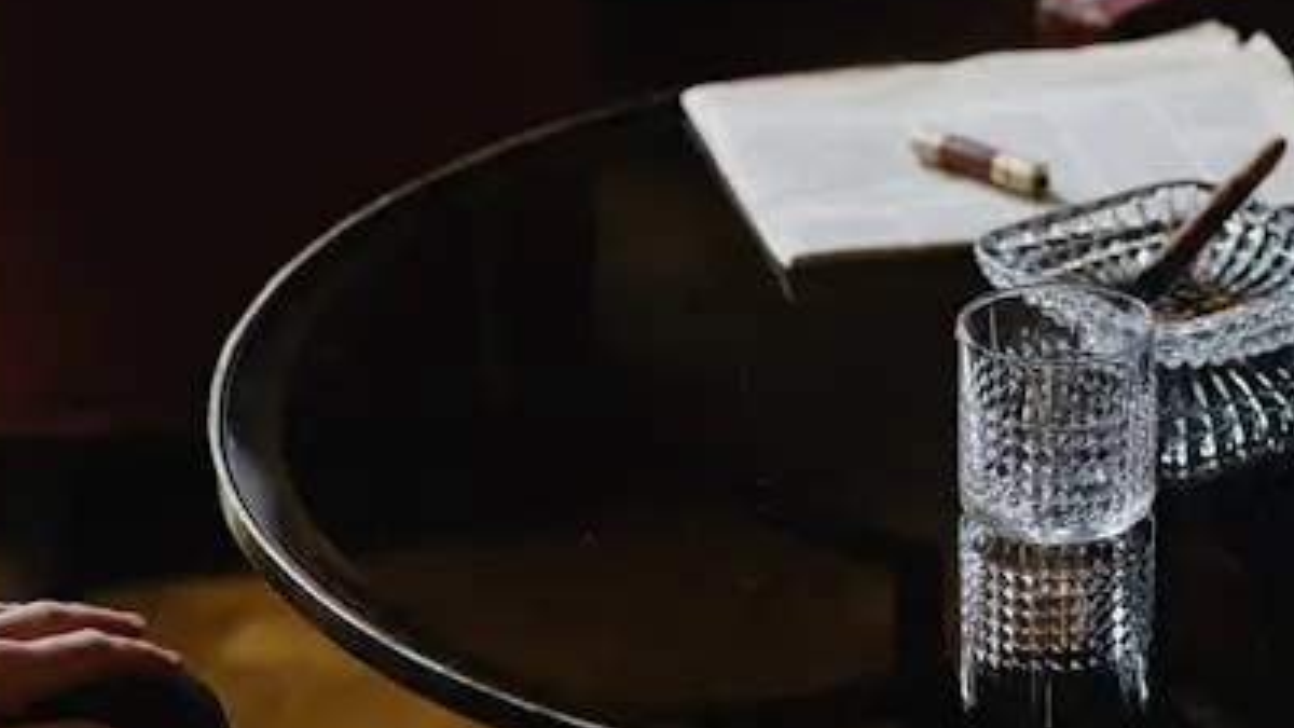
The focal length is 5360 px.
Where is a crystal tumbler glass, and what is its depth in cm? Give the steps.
Location: (1056, 412)
Edges: (1052, 289), (1059, 545)
Apparent span = √((1059 - 1052)² + (545 - 289)²) = 256 px
Real span ≈ 9.4 cm
Depth = focal length · real span / apparent span = 5360 · 9.4 / 256 = 196.8 cm
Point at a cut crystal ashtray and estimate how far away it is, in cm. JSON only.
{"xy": [1214, 289], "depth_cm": 213.6}
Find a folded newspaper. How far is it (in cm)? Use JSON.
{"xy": [1030, 111], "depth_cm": 231.9}
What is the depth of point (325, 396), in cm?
208.1
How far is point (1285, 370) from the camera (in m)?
2.11
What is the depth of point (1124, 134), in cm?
229.7
